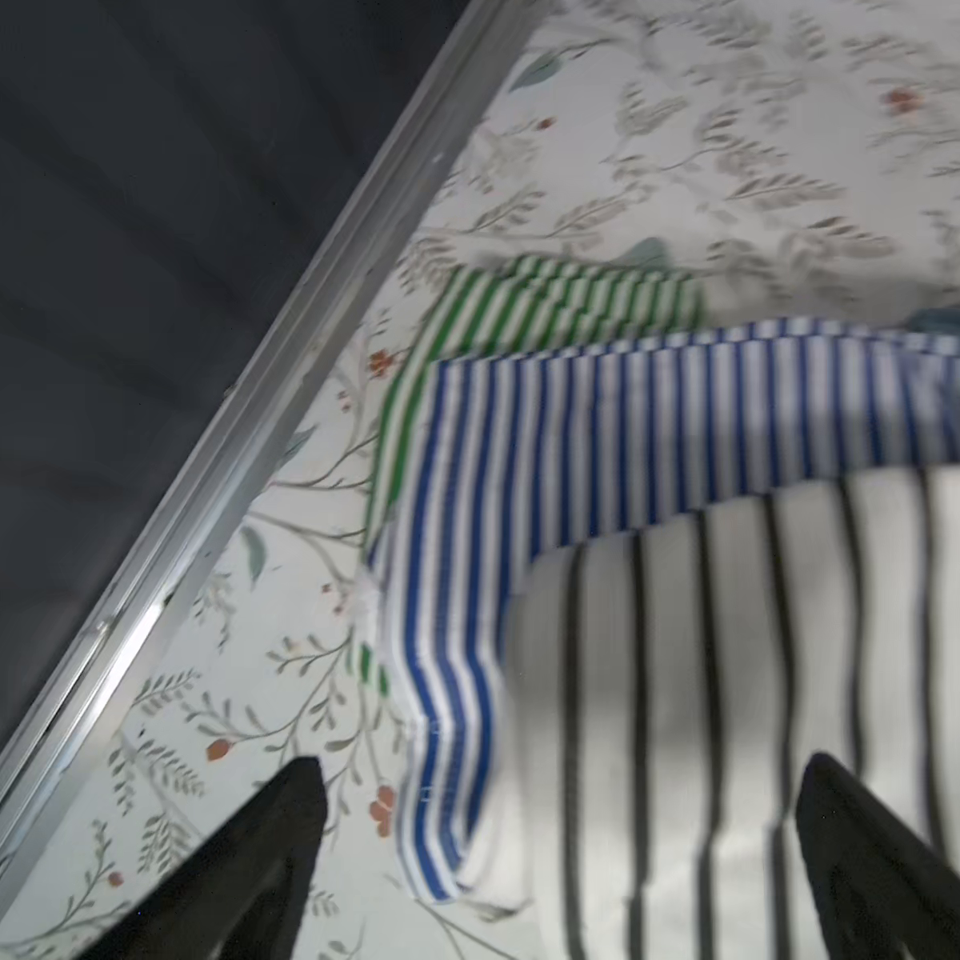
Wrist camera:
Estimate the vertical offset, in the end effector's frame, from the end-effector axis to the green-and-white striped garment at (539, 306). (in inches) Answer in JSON. Positive means down. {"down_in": -2}
In the approach direction, what's the distance between the fingertips and the green-and-white striped garment at (539, 306) (inches)? Answer in JSON. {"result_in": 7}
Tell me the along-axis distance from the gripper's tips to the blue-and-white striped garment at (621, 433). (in inches) Answer in JSON. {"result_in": 4}
gripper to the blue-and-white striped garment at (621, 433): go left or go right? Answer in JSON. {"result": "right"}
